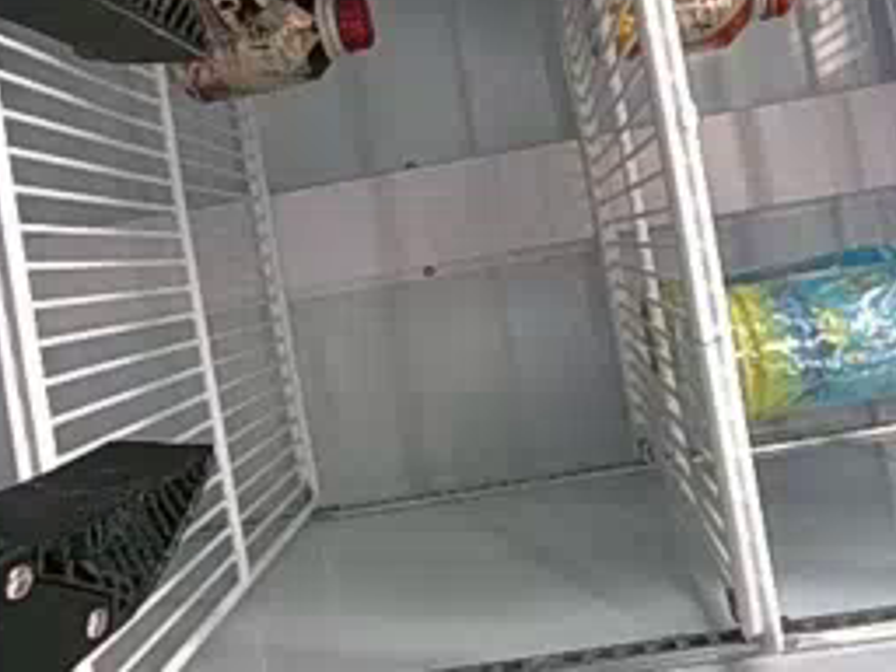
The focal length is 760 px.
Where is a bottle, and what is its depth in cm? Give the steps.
Position in the image: (313, 29)
Edge pixels: (175, 73), (367, 21)
Apparent size = √((367 − 175)² + (73 − 21)²) = 199 px
True size ≈ 12.9 cm
Depth = focal length × true size ÷ apparent size = 760 × 12.9 ÷ 199 = 49.3 cm
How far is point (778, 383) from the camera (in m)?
0.347
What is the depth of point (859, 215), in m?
0.634
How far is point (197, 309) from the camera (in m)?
0.476
